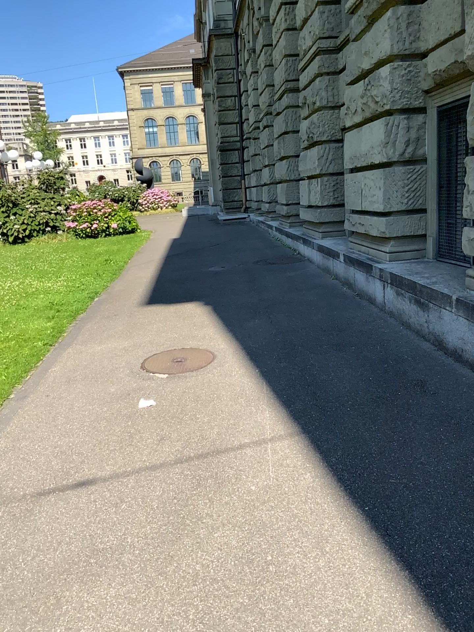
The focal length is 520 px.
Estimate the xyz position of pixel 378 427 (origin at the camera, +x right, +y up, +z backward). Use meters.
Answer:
(0.84, -0.70, -3.12)

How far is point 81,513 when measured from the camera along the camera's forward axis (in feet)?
8.46

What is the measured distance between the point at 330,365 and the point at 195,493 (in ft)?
6.18

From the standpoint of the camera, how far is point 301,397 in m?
3.68

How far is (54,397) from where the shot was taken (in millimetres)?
4125

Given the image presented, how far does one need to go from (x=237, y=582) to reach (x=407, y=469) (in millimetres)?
1085

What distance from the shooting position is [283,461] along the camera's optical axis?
2.88 m

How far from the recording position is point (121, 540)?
7.72ft

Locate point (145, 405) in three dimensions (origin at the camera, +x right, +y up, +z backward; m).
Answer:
(-0.66, -0.70, -3.82)

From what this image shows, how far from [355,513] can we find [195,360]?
254 cm

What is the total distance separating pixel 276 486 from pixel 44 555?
3.67 ft

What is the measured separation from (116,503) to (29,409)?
5.39 ft

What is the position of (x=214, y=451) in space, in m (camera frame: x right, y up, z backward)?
(-0.12, -0.84, -3.07)

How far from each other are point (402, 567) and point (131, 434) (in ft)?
6.25

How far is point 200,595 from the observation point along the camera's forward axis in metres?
1.99

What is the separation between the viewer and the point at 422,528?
2.21 meters

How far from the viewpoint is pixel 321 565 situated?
208cm

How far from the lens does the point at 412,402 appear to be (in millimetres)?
3393
